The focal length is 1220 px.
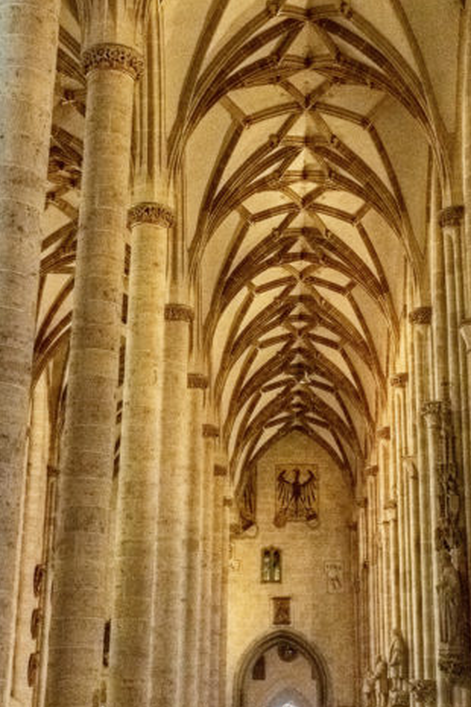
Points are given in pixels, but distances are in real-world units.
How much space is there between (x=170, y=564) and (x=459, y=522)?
638 cm

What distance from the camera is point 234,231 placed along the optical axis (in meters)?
32.9

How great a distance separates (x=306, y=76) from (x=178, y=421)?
323 inches

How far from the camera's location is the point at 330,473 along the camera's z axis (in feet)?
171

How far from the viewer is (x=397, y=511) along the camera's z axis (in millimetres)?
34186

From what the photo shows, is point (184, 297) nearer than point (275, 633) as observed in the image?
Yes

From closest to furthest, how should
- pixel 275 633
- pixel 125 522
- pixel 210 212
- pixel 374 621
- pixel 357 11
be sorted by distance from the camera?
pixel 125 522, pixel 357 11, pixel 210 212, pixel 374 621, pixel 275 633

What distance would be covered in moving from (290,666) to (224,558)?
11.7 metres

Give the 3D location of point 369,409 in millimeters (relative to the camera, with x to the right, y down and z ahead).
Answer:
(4770, 1973, 43050)

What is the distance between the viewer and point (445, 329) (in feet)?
76.8

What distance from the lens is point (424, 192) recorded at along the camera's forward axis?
2749cm

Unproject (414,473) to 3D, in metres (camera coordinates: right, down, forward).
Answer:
(4.26, 2.84, 28.97)

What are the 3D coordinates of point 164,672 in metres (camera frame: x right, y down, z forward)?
(-1.33, 6.07, 23.76)

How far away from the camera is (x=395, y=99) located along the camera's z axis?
2638 cm

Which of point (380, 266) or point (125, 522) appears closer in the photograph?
point (125, 522)

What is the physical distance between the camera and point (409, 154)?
1083 inches

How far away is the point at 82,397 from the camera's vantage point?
14.8 meters

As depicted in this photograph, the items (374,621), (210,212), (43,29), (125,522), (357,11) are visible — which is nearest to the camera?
(43,29)

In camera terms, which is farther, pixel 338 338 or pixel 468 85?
pixel 338 338

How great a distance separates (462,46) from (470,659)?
10635 mm

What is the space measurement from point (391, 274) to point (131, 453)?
15.7m

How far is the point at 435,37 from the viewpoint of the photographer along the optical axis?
73.8ft

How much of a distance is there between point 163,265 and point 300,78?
8.02m
